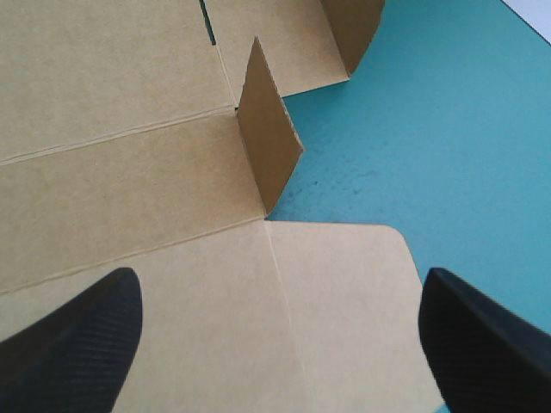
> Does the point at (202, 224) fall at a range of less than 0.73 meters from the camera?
yes
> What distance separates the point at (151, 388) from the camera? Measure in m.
0.291 meters
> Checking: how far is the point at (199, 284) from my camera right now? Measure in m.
0.312 meters
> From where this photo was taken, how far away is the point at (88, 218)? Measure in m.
0.318 meters
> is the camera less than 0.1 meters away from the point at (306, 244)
no
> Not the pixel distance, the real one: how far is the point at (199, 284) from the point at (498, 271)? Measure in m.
0.228 meters
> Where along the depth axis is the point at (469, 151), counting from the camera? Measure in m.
0.357 meters
